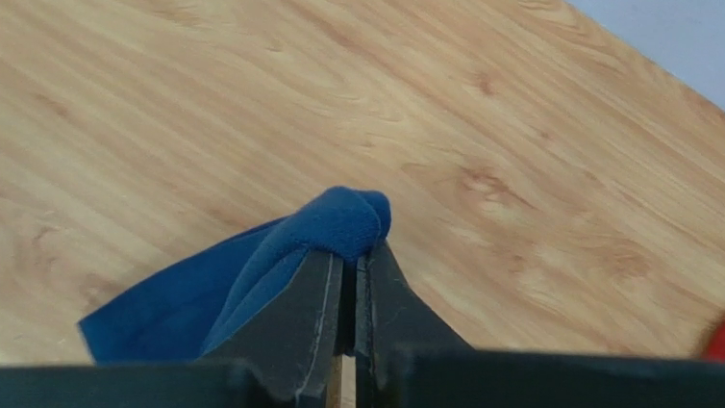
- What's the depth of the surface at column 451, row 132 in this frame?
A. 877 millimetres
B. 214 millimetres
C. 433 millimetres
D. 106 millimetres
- C.
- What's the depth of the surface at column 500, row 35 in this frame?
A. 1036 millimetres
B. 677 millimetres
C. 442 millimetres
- C.
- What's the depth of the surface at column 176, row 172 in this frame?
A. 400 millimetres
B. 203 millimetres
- A.
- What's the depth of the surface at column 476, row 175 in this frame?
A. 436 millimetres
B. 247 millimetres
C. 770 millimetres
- A.
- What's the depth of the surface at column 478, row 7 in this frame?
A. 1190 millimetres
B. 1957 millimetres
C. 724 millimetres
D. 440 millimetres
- D.
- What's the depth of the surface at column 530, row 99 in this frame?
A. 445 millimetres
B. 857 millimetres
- A.
